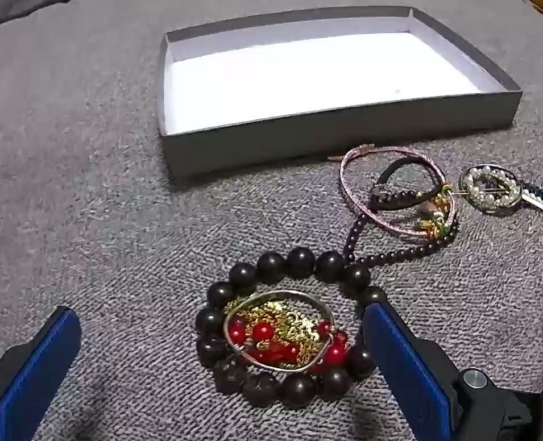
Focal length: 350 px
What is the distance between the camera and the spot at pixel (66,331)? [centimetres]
Roughly 9.4 cm.
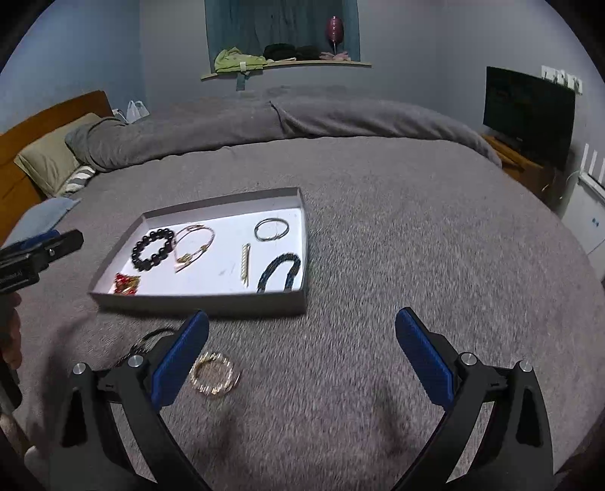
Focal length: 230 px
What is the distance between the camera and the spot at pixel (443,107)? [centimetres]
Roughly 165.8 cm.
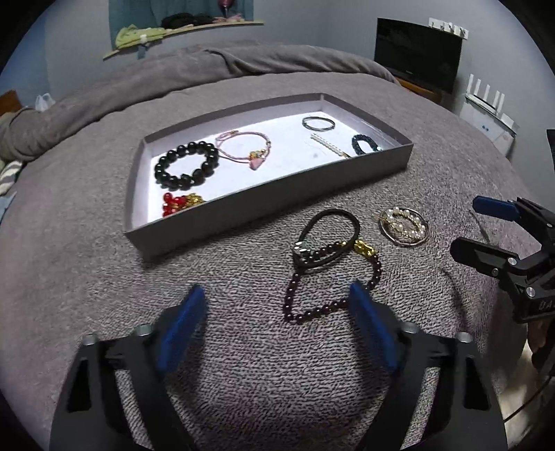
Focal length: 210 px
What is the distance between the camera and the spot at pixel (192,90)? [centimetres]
Roughly 49.2 cm.
